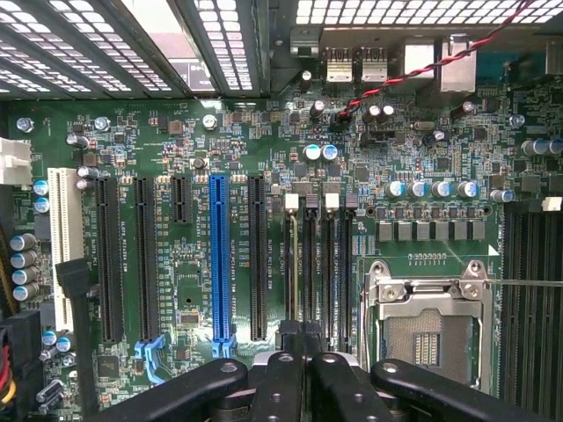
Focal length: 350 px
range the green motherboard at <193, 220> to the empty silver CPU socket at <426, 320> - 14.2cm
camera range to the empty silver CPU socket at <426, 320> - 19.4cm
the green motherboard at <193, 220> observed depth - 19.2cm
the spot at pixel <332, 67> distance to camera - 17.3cm
the spot at pixel <241, 213> distance from viewpoint - 19.2cm
